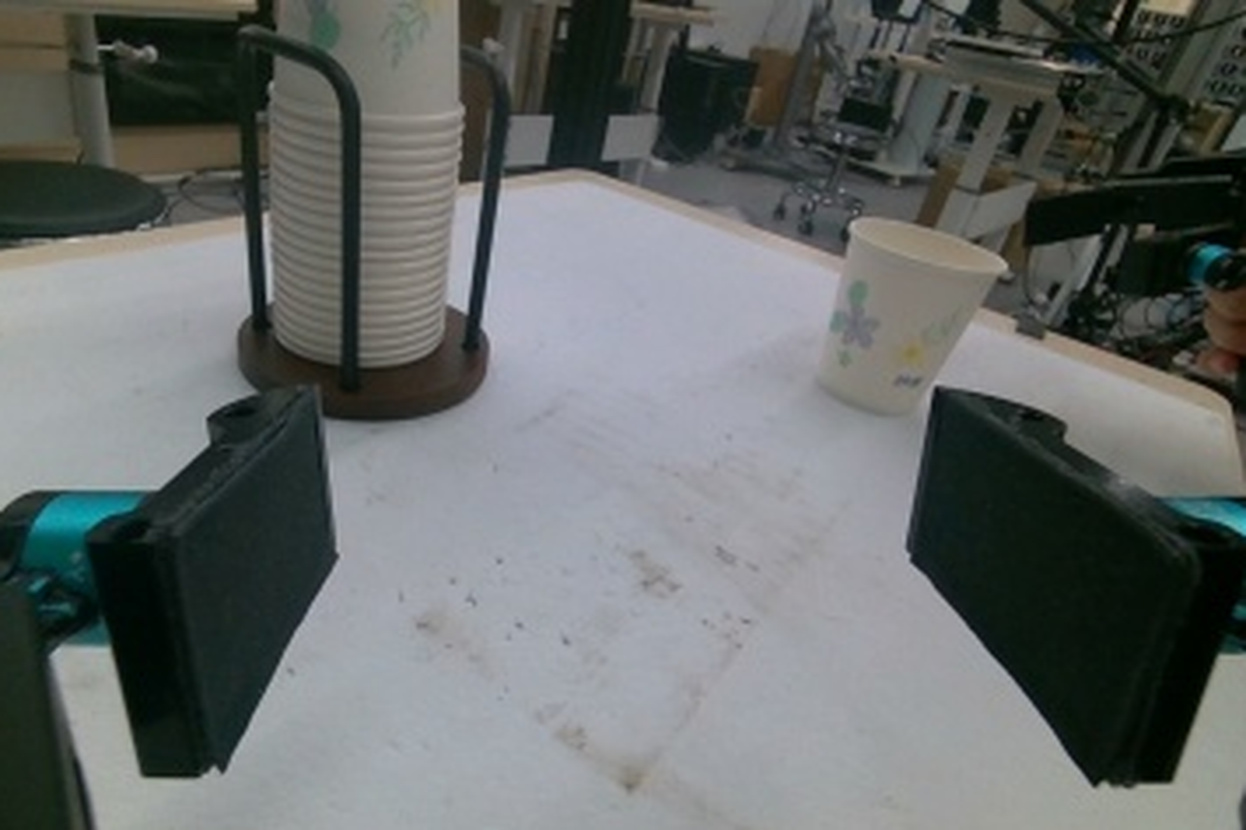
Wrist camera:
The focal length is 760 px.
So in this shot, is the holder near column 351, row 232 right or left of the lone cup? Answer in JSON.
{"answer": "left"}
Does the width of the lone cup fall short of 4 inches? Answer in JSON.
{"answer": true}
